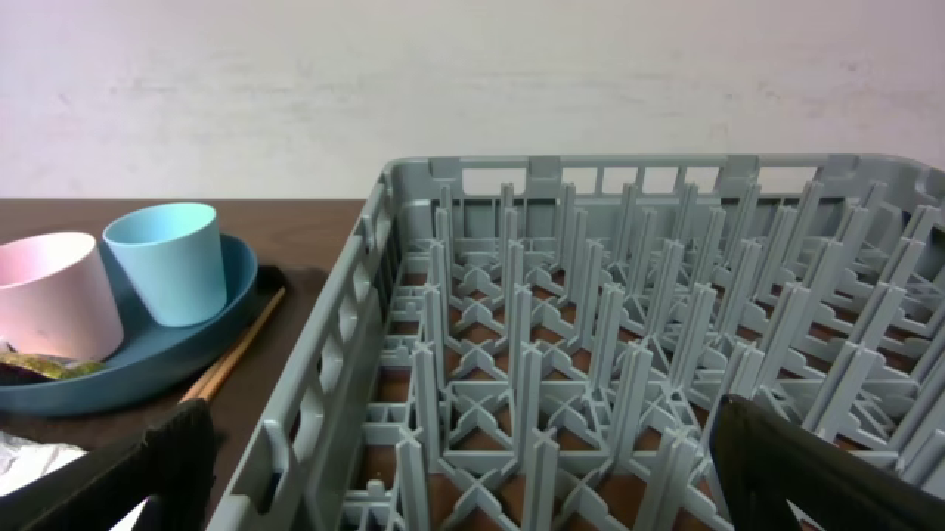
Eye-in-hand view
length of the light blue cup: 10cm
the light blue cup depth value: 34cm
